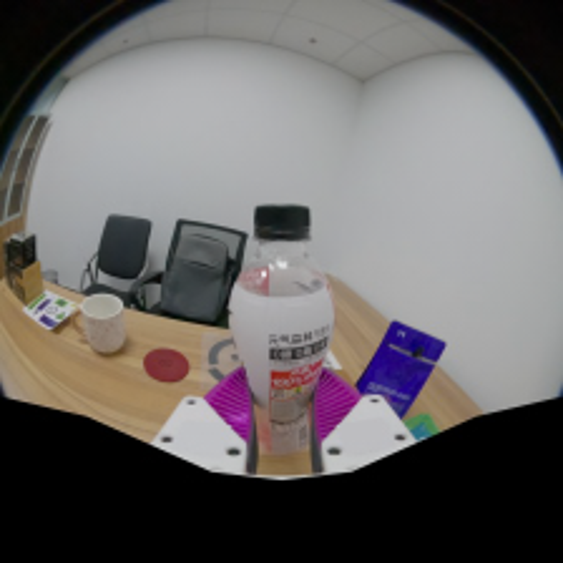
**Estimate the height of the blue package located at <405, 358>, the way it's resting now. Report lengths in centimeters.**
18.2

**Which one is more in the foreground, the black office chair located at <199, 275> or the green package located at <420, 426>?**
green package

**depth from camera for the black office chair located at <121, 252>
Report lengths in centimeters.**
108.5

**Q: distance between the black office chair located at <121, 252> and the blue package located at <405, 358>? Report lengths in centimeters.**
146.0

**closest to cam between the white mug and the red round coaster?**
white mug

